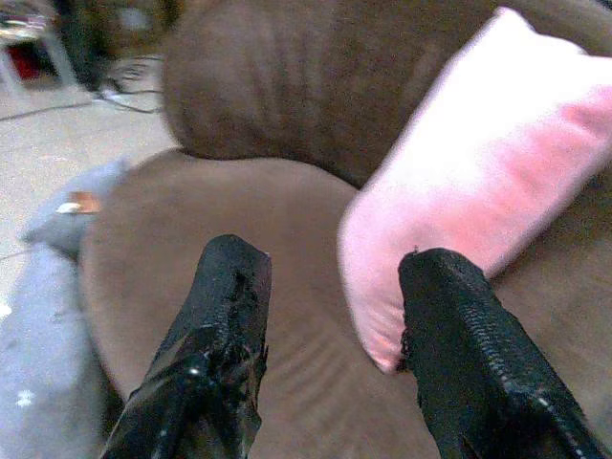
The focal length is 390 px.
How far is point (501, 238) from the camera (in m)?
0.37
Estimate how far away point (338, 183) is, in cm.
80.3
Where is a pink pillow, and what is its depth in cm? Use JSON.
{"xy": [478, 163], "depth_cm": 36.1}
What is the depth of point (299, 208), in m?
0.71
